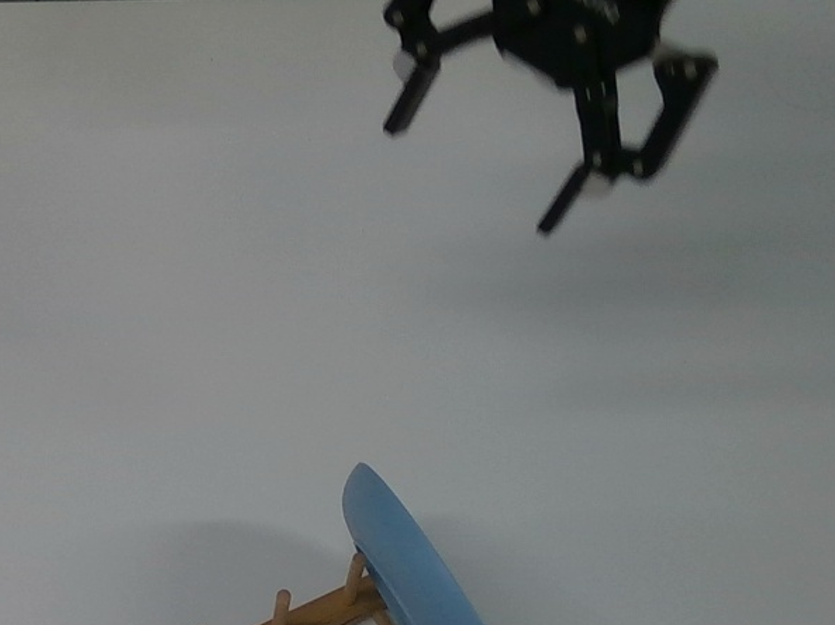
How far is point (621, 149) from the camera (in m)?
0.581
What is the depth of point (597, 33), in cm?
56.5
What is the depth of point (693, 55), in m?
0.550
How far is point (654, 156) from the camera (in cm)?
57.1
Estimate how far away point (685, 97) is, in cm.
55.7
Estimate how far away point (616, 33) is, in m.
0.562
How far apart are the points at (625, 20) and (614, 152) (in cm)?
5.8
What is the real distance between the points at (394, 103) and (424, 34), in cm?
3.5
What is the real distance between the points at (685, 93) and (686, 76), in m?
0.007
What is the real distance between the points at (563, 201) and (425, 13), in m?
0.116
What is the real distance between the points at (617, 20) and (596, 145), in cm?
5.5
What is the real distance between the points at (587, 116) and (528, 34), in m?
0.047
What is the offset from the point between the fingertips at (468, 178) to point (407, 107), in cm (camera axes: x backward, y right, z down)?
0.5, -3.1, -3.4
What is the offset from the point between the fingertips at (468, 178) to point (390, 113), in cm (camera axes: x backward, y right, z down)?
0.4, -3.9, -3.1
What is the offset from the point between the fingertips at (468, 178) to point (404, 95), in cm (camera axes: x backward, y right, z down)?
1.1, -3.3, -3.8
